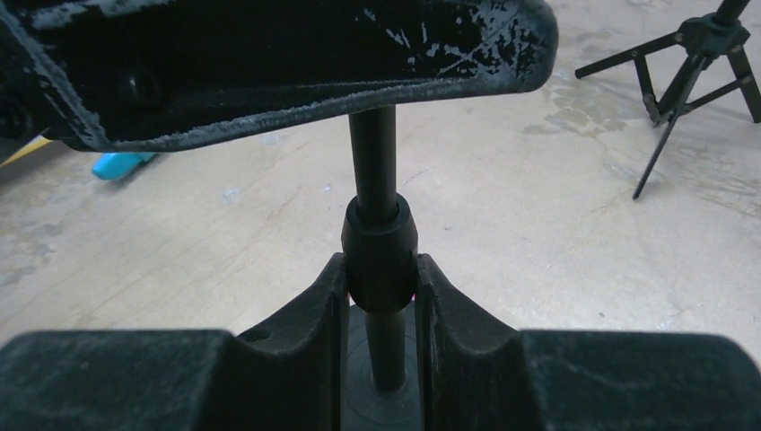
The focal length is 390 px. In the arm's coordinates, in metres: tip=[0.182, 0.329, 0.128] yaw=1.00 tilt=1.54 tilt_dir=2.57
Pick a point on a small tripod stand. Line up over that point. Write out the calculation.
Small tripod stand: pixel (712, 35)
Where the gripper would land: (383, 261)
Error right in the image: about 0.222 m
Error up in the image: about 0.182 m
Image right, in the arm's axes = (cos(yaw), sin(yaw)) = (cos(1.00), sin(1.00)) = (0.540, 0.841)
Image up, in the arm's axes = (-sin(yaw), cos(yaw)) = (-0.841, 0.540)
Move = error right * image right + error up * image up = 0.222 * (0.540, 0.841) + 0.182 * (-0.841, 0.540) = (-0.033, 0.285) m
New position = tip + move = (0.182, 0.329) + (-0.033, 0.285) = (0.149, 0.614) m
Distance to move = sqrt((-0.033)^2 + 0.285^2) = 0.287 m
Already lined up (within 0.02 m)? 0.287 >= 0.02, so no
